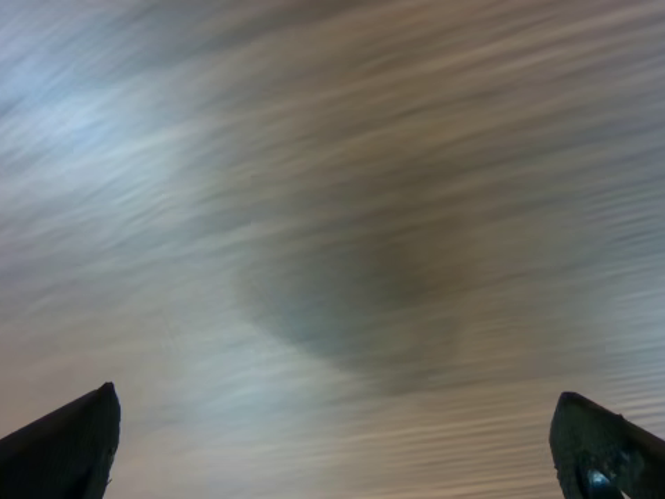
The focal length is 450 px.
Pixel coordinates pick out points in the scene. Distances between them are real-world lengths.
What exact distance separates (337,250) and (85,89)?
2.77 inches

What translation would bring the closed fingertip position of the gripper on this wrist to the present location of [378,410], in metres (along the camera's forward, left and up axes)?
(0.040, -0.013, -0.014)

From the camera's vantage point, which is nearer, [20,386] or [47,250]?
[47,250]

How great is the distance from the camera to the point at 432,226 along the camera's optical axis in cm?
10.9

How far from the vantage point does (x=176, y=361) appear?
0.442 ft

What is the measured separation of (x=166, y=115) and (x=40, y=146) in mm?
35

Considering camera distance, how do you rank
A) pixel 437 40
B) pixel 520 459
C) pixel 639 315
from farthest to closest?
pixel 520 459 → pixel 639 315 → pixel 437 40

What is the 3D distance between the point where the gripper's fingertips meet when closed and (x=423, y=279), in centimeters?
4.1

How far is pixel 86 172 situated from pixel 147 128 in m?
0.021

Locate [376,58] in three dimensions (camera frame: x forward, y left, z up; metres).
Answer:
(0.095, -0.009, 0.040)

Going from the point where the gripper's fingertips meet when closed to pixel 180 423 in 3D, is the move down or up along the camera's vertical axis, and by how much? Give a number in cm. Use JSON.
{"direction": "down", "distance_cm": 2.2}

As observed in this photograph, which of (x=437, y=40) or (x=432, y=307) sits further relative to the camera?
(x=432, y=307)

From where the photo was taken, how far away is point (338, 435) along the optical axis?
0.461 ft

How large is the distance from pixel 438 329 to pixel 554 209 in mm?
42

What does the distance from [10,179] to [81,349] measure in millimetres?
54

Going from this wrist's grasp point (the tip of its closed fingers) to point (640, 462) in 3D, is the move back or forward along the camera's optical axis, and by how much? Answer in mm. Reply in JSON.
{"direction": "back", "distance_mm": 27}

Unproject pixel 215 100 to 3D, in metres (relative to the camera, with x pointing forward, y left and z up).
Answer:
(0.102, 0.027, 0.034)

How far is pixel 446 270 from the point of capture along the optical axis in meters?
0.113

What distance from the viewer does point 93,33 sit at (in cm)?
9.9

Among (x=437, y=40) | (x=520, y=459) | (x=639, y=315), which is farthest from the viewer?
(x=520, y=459)

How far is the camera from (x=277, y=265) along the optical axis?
11.8cm

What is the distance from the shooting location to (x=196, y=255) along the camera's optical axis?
0.391 ft

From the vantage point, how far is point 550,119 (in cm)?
9.6

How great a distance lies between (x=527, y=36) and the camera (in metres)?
0.090

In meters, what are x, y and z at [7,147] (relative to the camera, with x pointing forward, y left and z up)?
(0.112, 0.082, 0.026)
